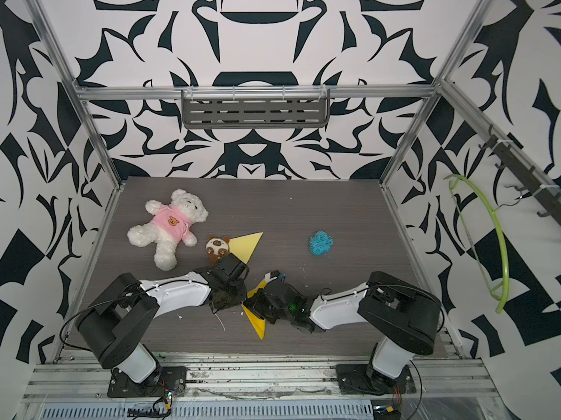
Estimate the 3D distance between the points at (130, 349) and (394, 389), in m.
0.687
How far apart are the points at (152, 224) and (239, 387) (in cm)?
55.4
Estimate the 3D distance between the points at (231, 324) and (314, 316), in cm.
30.3
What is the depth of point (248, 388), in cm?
74.6
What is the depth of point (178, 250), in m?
0.986
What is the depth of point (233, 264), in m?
0.715
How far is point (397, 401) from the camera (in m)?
0.722
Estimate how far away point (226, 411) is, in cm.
71.4
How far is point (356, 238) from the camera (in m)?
1.047
